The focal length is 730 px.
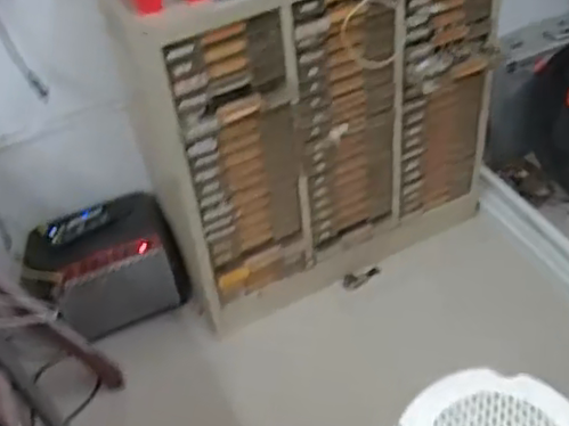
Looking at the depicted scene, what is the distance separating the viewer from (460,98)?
5.619 ft

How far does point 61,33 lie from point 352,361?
108.4 centimetres

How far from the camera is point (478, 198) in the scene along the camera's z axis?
1994 millimetres

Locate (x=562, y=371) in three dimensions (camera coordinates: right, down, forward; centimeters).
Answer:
(68.7, 39.3, 179.8)

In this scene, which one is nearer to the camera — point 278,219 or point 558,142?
point 278,219

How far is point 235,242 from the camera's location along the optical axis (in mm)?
1678

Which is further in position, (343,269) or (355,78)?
(343,269)

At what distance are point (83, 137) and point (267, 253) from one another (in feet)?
1.682

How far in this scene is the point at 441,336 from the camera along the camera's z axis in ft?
6.312

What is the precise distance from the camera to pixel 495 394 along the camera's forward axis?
118.8 cm

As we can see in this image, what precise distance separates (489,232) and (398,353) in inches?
15.88

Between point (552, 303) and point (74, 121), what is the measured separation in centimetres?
124.7

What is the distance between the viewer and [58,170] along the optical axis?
175.6 centimetres

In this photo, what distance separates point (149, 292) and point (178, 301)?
3.17 inches

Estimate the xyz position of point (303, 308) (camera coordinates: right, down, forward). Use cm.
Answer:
(5.1, 24.8, 191.8)

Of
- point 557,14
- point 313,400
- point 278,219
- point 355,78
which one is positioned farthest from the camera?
point 557,14

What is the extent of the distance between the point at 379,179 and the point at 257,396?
24.68 inches

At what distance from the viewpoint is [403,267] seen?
197.8 centimetres

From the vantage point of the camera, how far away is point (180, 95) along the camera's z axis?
135.3cm

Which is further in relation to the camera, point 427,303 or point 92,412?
point 427,303

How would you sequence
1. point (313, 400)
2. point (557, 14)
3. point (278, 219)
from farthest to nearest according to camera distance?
point (557, 14) > point (313, 400) > point (278, 219)

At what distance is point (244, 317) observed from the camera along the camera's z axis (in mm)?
1823

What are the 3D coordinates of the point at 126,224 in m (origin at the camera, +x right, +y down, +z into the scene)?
(-0.396, 0.029, 1.851)
